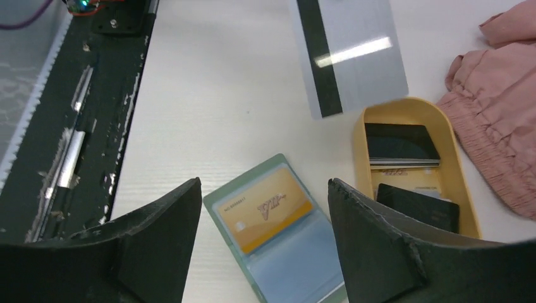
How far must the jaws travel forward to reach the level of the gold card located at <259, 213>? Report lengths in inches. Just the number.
1.9
